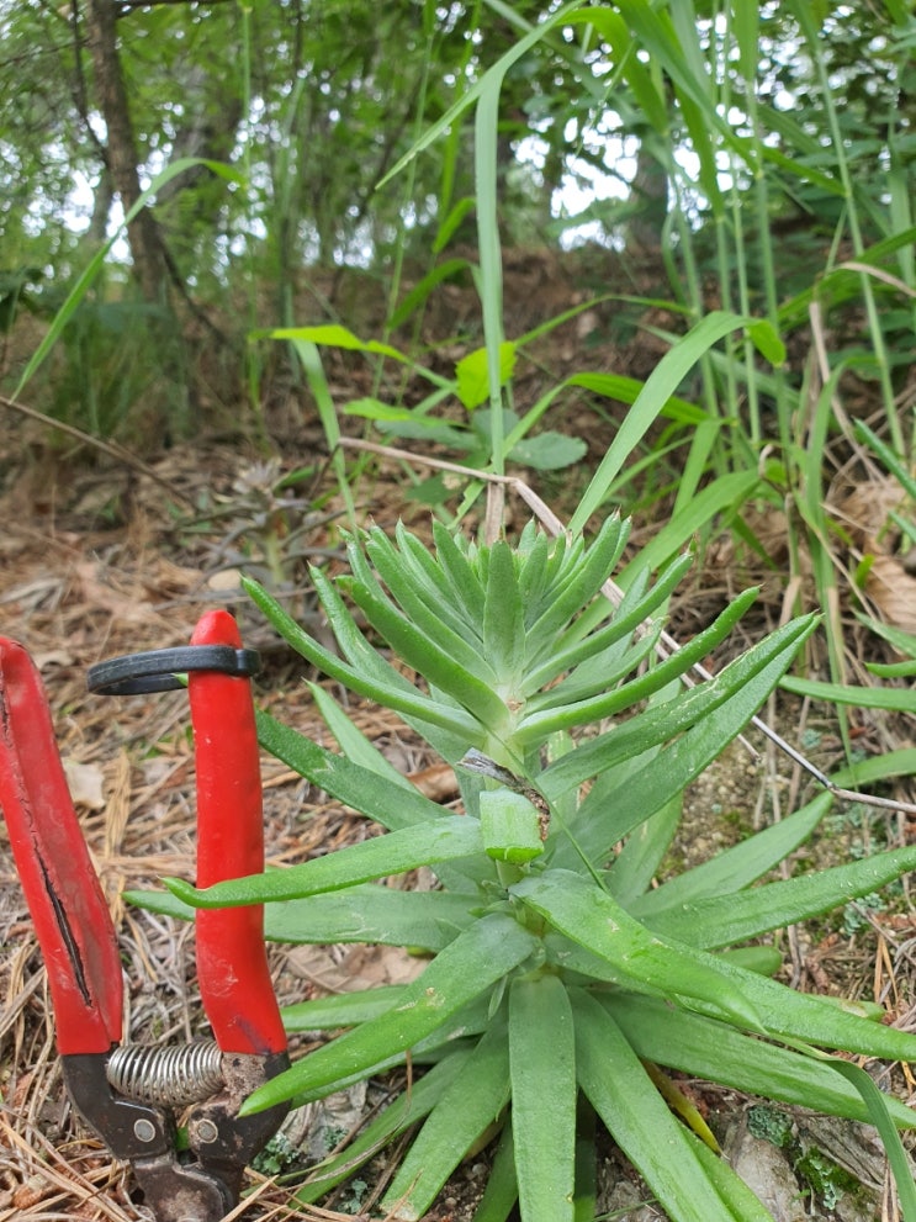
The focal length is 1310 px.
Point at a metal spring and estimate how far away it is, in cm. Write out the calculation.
Location: (167, 1073)
Edges: (106, 1073), (221, 1072)
Apparent size = √((221 − 106)² + (1073 − 1072)²) = 115 px
Actual size ≈ 2.8 cm
Distance = focal length × actual size / apparent size = 1310 × 2.8 / 115 = 31.9 cm
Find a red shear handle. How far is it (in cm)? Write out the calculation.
Location: (232, 851)
Edges: (217, 611), (243, 1051)
Apparent size = √((243 − 217)² + (1051 − 611)²) = 441 px
Actual size ≈ 10.7 cm
Distance = focal length × actual size / apparent size = 1310 × 10.7 / 441 = 31.8 cm
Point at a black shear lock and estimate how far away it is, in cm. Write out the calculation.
Location: (168, 668)
Edges: (86, 680), (259, 655)
Apparent size = √((259 − 86)² + (680 − 655)²) = 175 px
Actual size ≈ 4.2 cm
Distance = focal length × actual size / apparent size = 1310 × 4.2 / 175 = 31.4 cm
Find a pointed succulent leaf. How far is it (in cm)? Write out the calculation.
Location: (350, 918)
Edges: (123, 895), (471, 920)
Apparent size = √((471 − 123)² + (920 − 895)²) = 349 px
Actual size ≈ 9.3 cm
Distance = focal length × actual size / apparent size = 1310 × 9.3 / 349 = 34.9 cm
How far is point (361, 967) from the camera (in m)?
0.42
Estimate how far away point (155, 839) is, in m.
0.48
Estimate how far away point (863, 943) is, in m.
0.40
